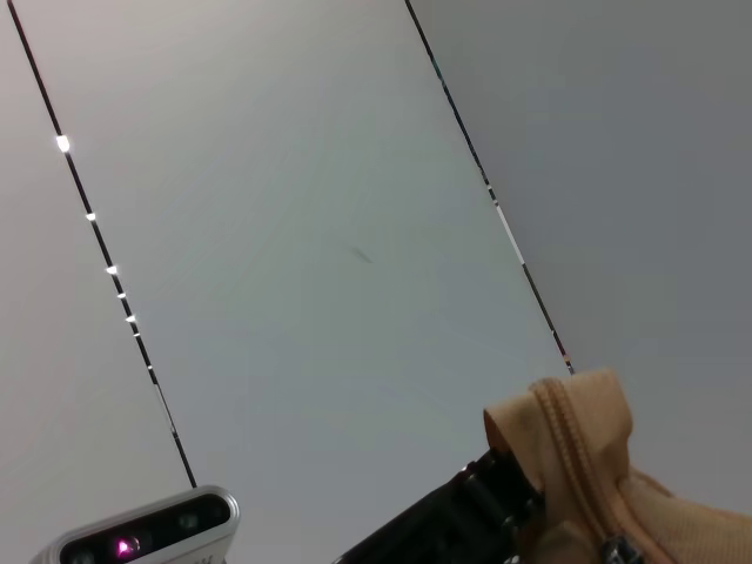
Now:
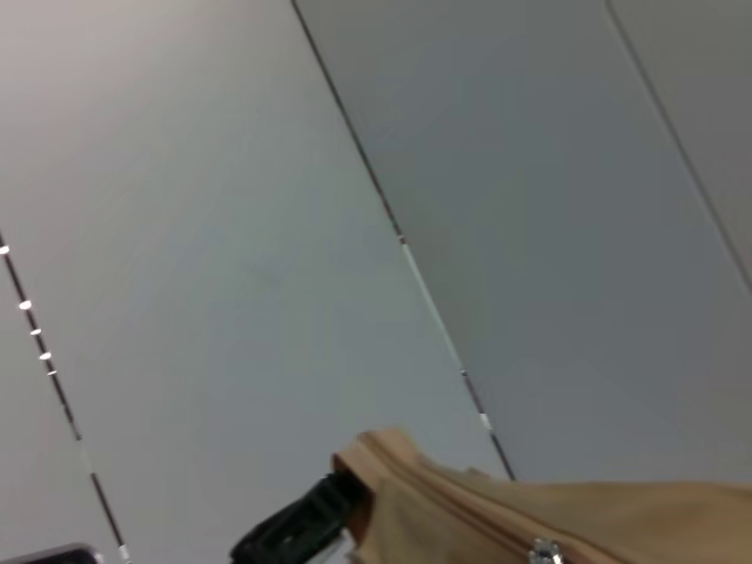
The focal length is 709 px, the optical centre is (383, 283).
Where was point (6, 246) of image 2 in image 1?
[92, 213]
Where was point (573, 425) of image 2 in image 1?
[696, 426]
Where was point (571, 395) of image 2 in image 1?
[695, 392]
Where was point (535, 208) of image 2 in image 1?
[663, 181]
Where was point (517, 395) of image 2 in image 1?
[629, 388]
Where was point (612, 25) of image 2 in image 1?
out of view
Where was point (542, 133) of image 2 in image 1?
[678, 94]
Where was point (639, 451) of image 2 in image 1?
out of view
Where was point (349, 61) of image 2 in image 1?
[450, 18]
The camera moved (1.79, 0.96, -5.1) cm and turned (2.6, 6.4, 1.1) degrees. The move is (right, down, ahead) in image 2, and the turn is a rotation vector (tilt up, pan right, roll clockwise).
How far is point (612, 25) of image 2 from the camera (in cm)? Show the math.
Same point in image 1: out of view, so can't triangulate
Depth ≈ 49.6 cm
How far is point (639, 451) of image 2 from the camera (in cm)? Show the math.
Same point in image 1: out of view, so can't triangulate
Depth ≈ 63.2 cm
